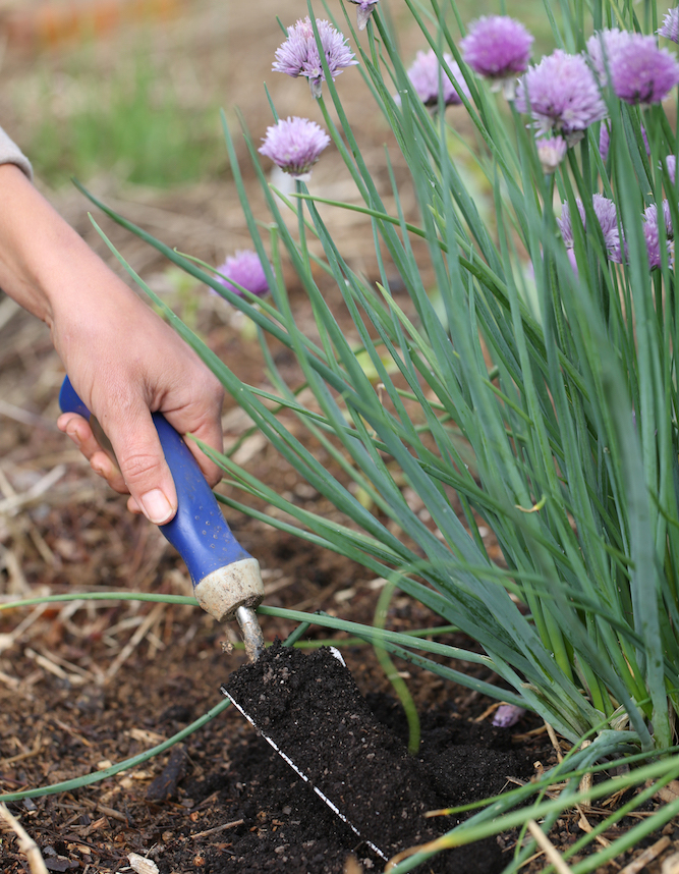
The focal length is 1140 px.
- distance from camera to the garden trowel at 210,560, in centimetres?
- approx. 59.1 centimetres
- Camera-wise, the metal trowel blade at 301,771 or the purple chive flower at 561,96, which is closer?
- the purple chive flower
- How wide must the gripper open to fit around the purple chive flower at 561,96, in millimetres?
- approx. 32 millimetres
